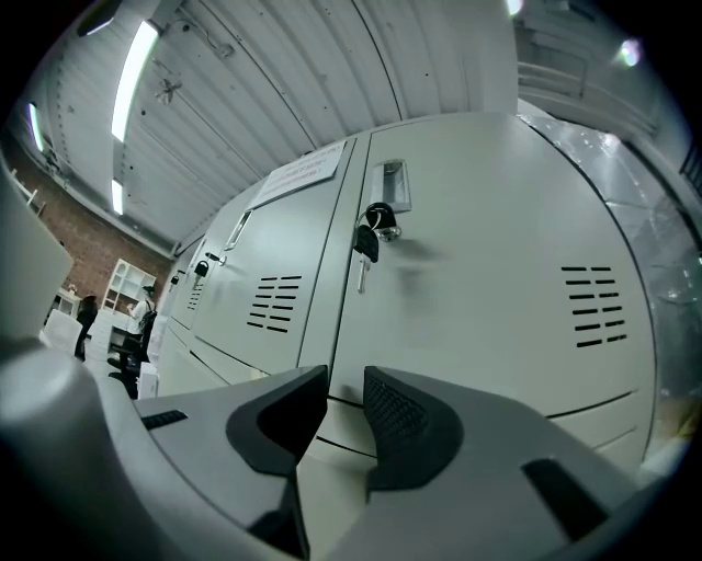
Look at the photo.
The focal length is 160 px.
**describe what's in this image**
A gripper's two jaws are in front of a row of pale metal lockers with keys in their locks, in a room with a ribbed ceiling and strip lights.

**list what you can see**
lockers, keys, gripper jaws, paper sign, strip lights, brick wall, office chairs, shelves

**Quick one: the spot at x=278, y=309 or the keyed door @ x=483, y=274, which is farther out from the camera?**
spot at x=278, y=309

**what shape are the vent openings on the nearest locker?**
They're narrow horizontal slots.

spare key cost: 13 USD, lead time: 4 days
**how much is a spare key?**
A spare key costs 13 USD.

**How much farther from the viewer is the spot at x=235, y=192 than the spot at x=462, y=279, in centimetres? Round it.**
159

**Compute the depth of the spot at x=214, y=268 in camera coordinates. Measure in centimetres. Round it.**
28

